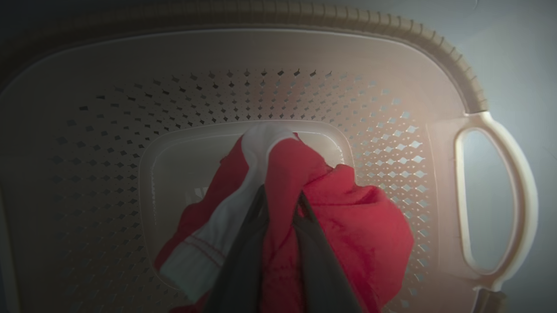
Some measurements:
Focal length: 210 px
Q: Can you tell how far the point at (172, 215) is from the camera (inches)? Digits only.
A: 9
